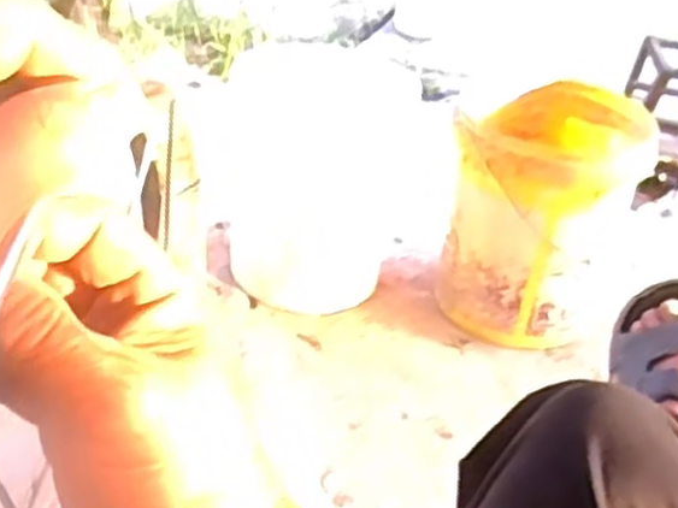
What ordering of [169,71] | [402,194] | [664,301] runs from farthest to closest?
[169,71], [402,194], [664,301]

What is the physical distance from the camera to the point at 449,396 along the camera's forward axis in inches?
57.75

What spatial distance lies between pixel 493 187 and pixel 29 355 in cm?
123.1

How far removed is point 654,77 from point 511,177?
149.0cm

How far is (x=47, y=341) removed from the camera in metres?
0.256

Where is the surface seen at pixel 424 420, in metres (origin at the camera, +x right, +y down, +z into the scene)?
(0.127, 0.247, 1.394)

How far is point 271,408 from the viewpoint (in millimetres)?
1432

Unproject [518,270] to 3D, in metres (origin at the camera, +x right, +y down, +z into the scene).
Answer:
(0.283, 0.026, 1.492)

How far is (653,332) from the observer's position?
95.2 centimetres

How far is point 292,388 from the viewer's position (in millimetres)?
1470

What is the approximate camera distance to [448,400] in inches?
57.36

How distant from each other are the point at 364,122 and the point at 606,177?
0.915 meters

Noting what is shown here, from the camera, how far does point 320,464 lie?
4.359ft

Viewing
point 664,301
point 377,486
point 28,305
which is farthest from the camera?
point 377,486

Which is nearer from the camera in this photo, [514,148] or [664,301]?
[664,301]

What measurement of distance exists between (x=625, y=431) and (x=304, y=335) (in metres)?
1.083

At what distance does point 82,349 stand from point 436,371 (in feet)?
4.247

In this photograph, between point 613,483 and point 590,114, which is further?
point 590,114

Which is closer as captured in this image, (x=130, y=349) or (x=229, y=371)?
(x=130, y=349)

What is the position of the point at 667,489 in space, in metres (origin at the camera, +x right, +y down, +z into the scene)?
(0.162, 0.117, 0.470)

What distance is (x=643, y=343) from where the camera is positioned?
0.950 metres

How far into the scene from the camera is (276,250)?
5.854ft

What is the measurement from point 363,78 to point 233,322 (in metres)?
1.191
